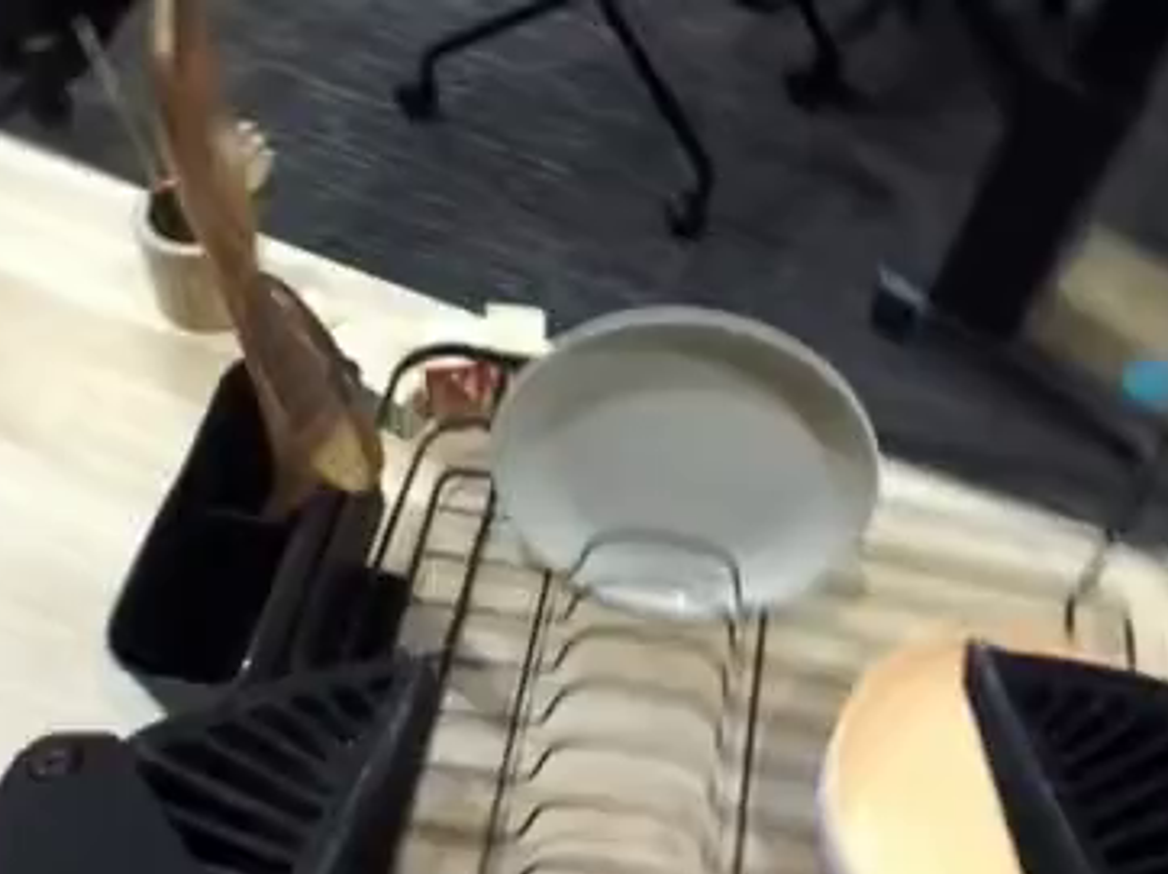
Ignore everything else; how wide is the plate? about 6.9 inches
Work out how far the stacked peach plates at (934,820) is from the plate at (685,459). about 7.7 inches
